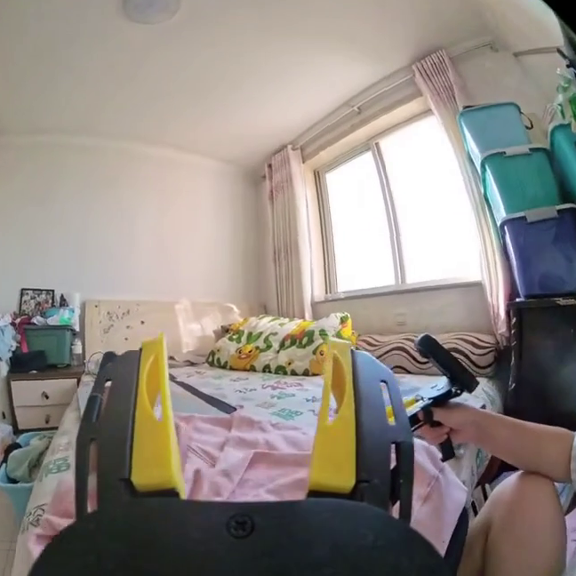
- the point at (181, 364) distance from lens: 2245 millimetres.
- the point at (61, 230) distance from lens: 2074 millimetres.
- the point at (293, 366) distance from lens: 1836 millimetres.
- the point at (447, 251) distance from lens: 2204 millimetres.
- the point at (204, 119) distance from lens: 2792 millimetres.
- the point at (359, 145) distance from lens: 2964 millimetres.
